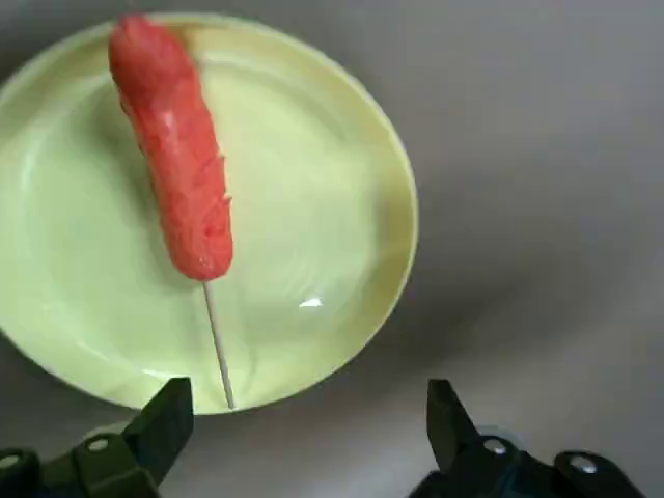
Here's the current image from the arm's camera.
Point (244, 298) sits 8 inches from the camera.
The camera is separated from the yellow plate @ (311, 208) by 7 inches.
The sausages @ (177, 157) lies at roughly 6 inches from the camera.
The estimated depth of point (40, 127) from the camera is 6 inches.
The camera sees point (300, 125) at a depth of 7 inches.
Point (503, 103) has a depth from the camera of 7 inches.
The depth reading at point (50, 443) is 8 inches.
